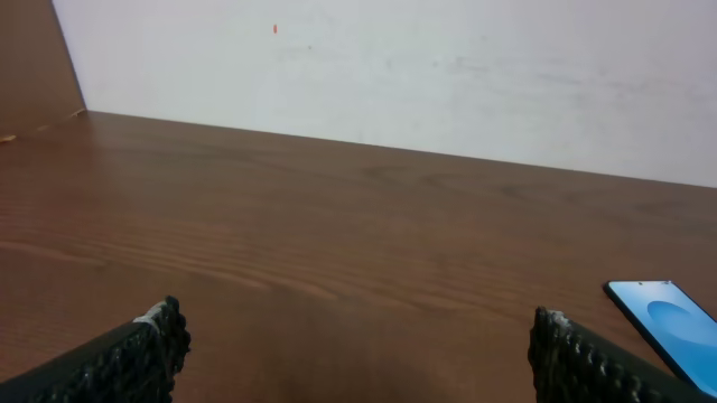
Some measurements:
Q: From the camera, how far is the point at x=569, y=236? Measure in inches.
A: 17.2
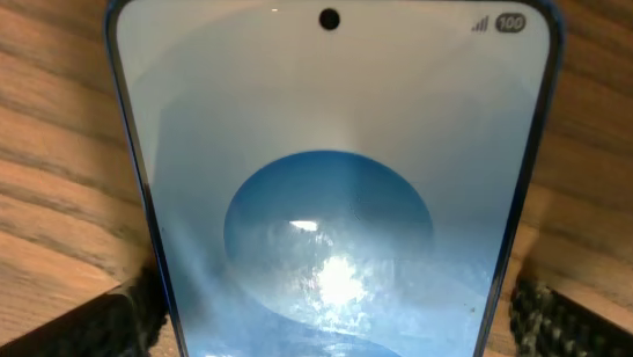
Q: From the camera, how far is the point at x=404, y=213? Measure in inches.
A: 3.0
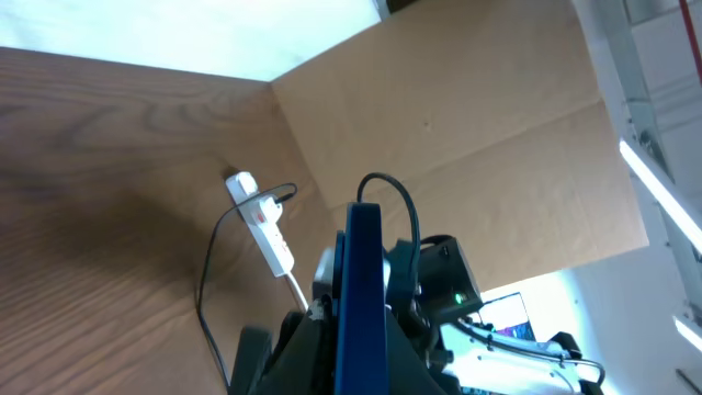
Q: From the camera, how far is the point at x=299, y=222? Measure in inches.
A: 34.0
